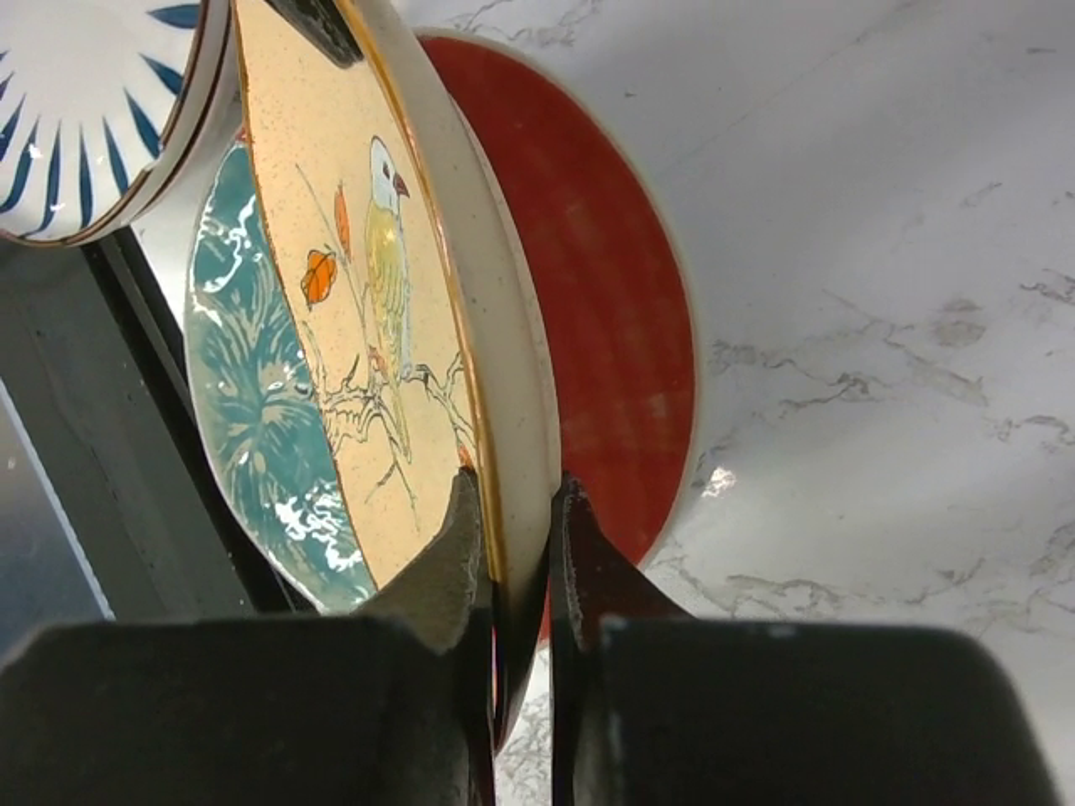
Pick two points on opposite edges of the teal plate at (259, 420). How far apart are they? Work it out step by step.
Actual size ≈ 16.2 cm
Edge pixels: (201, 216), (315, 605)
Size in pixels = √((315 - 201)² + (605 - 216)²) = 405 px
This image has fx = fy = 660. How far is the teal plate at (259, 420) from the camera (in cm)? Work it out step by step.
Depth = focal length × actual size / size in pixels = 660 × 16.2 / 405 = 26.4 cm
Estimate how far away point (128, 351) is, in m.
0.34
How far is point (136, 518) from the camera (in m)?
0.35
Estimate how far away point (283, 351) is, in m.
0.27
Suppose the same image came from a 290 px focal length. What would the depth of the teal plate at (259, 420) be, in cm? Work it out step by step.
Depth = focal length × actual size / size in pixels = 290 × 16.2 / 405 = 11.6 cm
